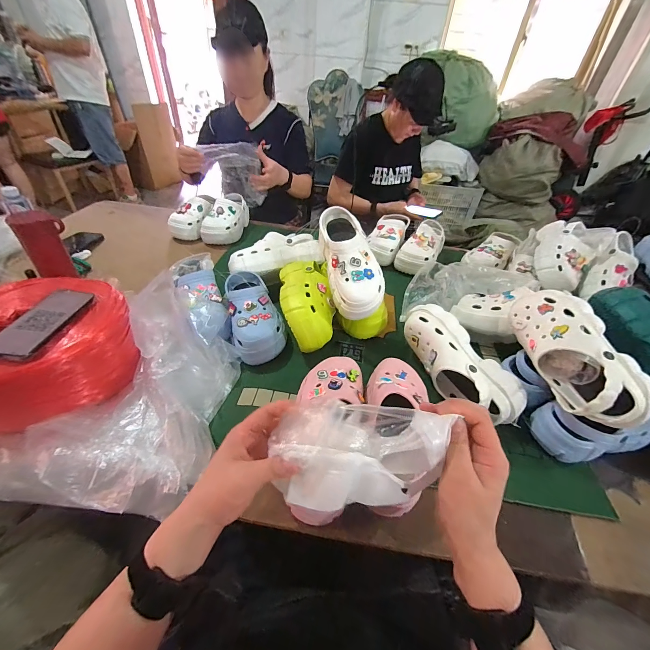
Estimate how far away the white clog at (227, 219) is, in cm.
103.3
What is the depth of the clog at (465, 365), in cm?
58.7
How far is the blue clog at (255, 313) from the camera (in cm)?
68.0
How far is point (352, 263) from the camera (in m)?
0.60
